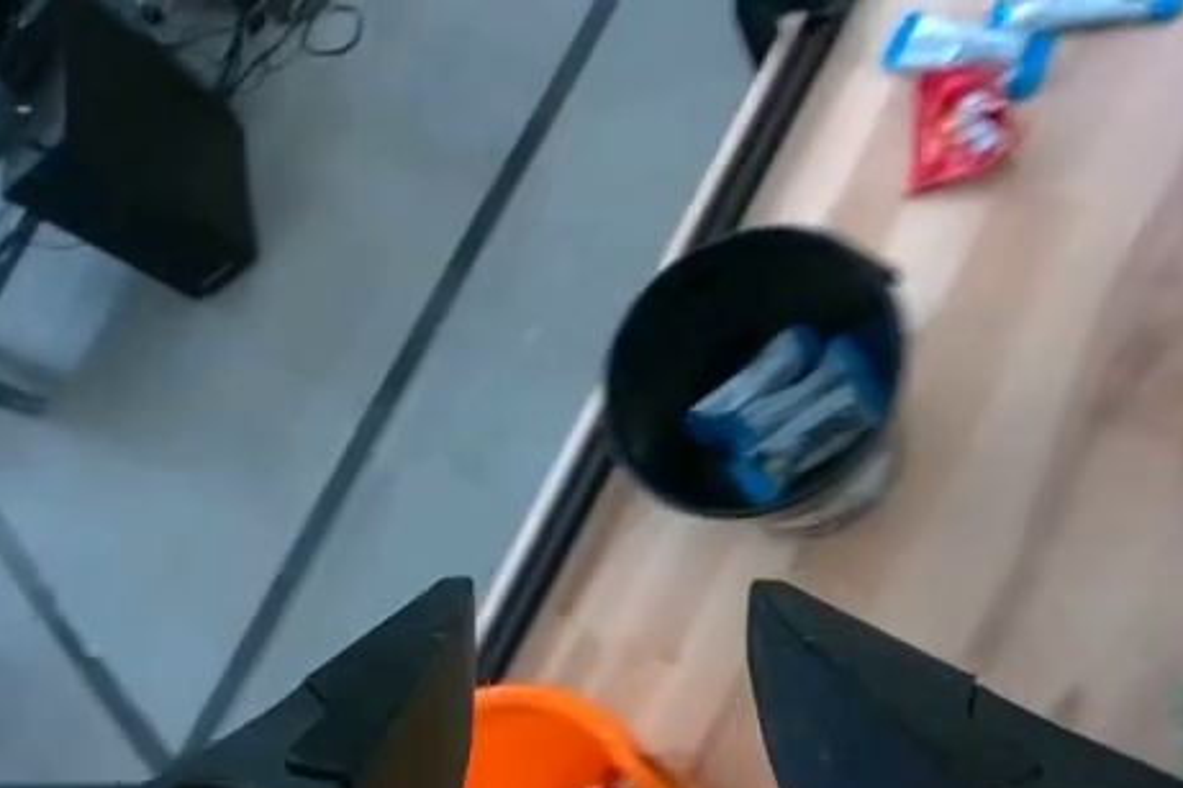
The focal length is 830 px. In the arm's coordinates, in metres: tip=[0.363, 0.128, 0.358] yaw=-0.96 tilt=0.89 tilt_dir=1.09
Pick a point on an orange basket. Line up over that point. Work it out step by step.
Orange basket: pixel (550, 743)
Going straight down, the gripper lands at: (933, 770)
Error right in the image ≈ -0.169 m
Error up in the image ≈ 0.015 m
Image right, in the arm's axes = (cos(yaw), sin(yaw)) = (cos(-0.96), sin(-0.96)) = (0.574, -0.819)
Image up, in the arm's axes = (-sin(yaw), cos(yaw)) = (0.819, 0.574)
Move = error right × image right + error up × image up = -0.169 × (0.574, -0.819) + 0.015 × (0.819, 0.574) = (-0.085, 0.147) m
New position = tip + move = (0.363, 0.128) + (-0.085, 0.147) = (0.278, 0.275) m
Length of the move = √((-0.085)² + 0.147²) = 0.170 m
Lined up before moving (within 0.02 m)? 0.170 ≥ 0.02, so no
